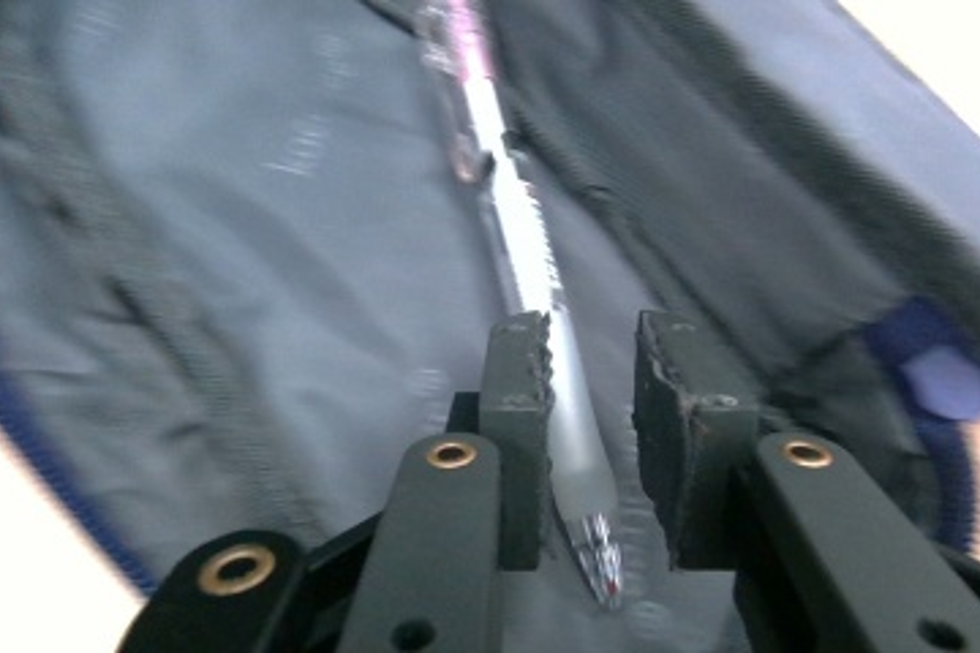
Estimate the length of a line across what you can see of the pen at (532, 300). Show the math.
Actual size ≈ 1.2 cm
Endpoints: (510, 307), (562, 291)
Size in the image = √((562 - 510)² + (307 - 291)²) = 54 px
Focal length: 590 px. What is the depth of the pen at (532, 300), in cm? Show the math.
Depth = focal length × actual size / size in the image = 590 × 1.2 / 54 = 13.1 cm
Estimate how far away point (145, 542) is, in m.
0.10
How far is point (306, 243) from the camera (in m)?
0.13
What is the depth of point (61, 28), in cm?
12.8
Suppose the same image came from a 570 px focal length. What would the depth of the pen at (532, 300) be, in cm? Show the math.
Depth = focal length × actual size / size in the image = 570 × 1.2 / 54 = 12.7 cm
